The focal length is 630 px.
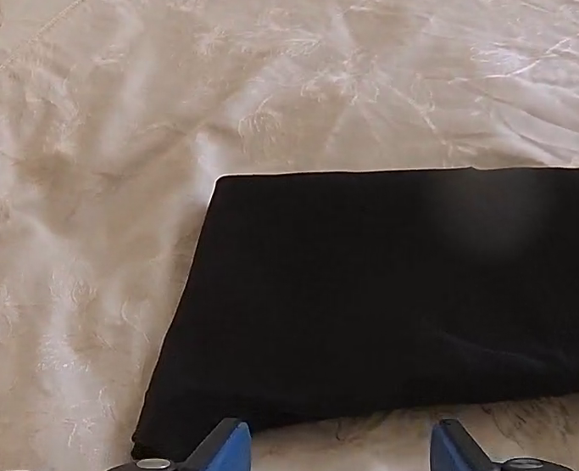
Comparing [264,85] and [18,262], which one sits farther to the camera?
[264,85]

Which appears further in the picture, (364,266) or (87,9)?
(87,9)

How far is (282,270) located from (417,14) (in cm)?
31.9

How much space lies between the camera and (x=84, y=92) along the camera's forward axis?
55.2 cm

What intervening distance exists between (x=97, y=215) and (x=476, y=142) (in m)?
0.29

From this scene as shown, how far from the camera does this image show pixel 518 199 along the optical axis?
0.39m

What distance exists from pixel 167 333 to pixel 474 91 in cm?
30.4

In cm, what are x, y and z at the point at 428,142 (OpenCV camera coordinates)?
(10.2, -7.0, 45.7)

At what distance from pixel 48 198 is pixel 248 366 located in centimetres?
24.5

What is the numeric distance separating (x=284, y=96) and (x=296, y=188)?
0.393ft

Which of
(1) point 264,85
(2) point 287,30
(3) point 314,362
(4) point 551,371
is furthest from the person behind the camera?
(2) point 287,30

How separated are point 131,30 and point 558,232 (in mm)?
459

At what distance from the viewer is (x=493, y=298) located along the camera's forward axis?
35.3cm

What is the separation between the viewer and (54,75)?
1.843ft

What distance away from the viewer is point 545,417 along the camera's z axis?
316 mm

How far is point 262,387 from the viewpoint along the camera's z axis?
0.35 meters

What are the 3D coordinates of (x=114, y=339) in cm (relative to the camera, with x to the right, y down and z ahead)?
(-11.5, 6.6, 39.3)

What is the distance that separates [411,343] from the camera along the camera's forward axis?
35.0cm

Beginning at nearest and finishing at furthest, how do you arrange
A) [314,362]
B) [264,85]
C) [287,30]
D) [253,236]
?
[314,362]
[253,236]
[264,85]
[287,30]

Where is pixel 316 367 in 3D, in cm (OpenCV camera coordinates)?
(1.5, 7.5, 35.3)

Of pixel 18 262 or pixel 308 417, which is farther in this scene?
pixel 18 262

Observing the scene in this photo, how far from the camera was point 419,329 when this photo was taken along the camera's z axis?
354mm

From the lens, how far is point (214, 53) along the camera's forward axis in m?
0.57
